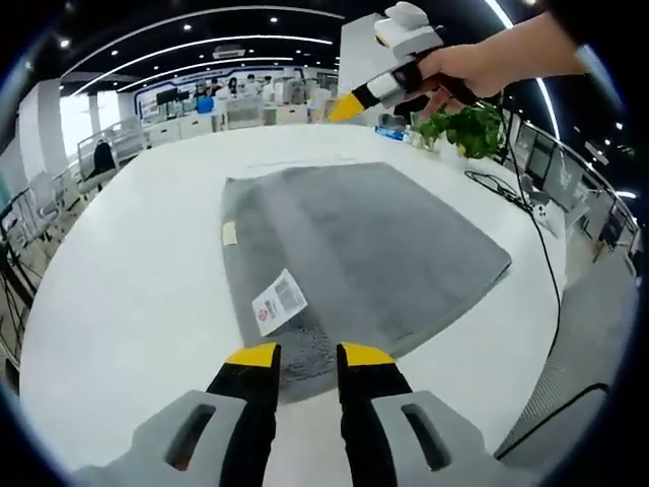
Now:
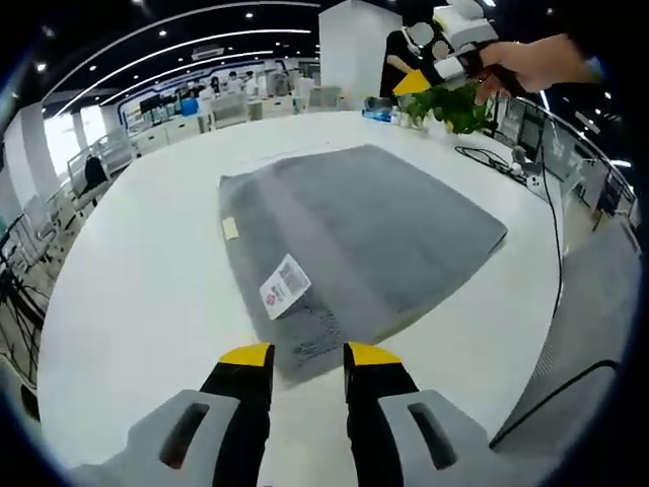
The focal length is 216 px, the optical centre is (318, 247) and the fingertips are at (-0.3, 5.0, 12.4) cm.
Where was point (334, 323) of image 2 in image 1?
[327, 347]
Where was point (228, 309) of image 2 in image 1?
[219, 319]
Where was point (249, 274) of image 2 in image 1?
[244, 285]
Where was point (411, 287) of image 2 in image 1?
[411, 312]
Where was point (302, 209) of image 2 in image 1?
[306, 221]
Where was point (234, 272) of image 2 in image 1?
[229, 280]
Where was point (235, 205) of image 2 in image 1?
[238, 210]
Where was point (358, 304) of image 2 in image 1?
[355, 327]
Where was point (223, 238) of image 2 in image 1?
[221, 244]
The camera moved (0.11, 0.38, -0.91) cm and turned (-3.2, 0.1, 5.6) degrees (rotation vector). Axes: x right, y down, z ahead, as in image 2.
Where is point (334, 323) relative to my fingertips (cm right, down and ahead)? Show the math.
Same point in image 1: (327, 347)
Lens distortion: small
Without the rotation = (327, 347) rotated by (3.2, -0.1, -5.6) degrees = (335, 331)
Parallax in y = 331 - 323 = 8 px, too small to triangulate
Estimated depth ≈ 16.2 cm
Right of the camera ≈ 1.3 cm
Down from the camera ≈ 6.0 cm
From the fingertips = (right, down, depth) - fingertips = (1.3, 6.0, 16.2) - (-0.3, 5.0, 12.4) = (1.6, 1.0, 3.8) cm
Would the fingertips close on that exact spot? no
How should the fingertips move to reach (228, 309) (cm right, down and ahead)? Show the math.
Same point in image 1: (219, 319)
Lens distortion: too large to triangulate
Estimated depth ≈ 16.9 cm
Right of the camera ≈ -7.7 cm
Down from the camera ≈ 5.4 cm
From the fingertips = (right, down, depth) - fingertips = (-7.7, 5.4, 16.9) - (-0.3, 5.0, 12.4) = (-7.4, 0.4, 4.5) cm
Would the fingertips close on that exact spot? no
